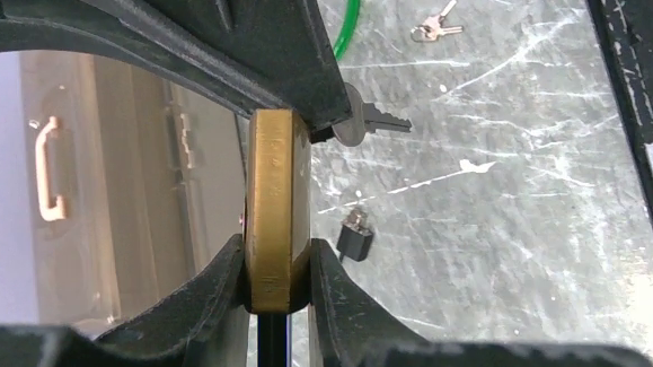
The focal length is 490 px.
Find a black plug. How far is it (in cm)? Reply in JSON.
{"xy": [353, 244], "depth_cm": 51.9}
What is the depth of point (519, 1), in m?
0.43
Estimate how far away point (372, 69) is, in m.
0.53
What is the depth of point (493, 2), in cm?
44.4
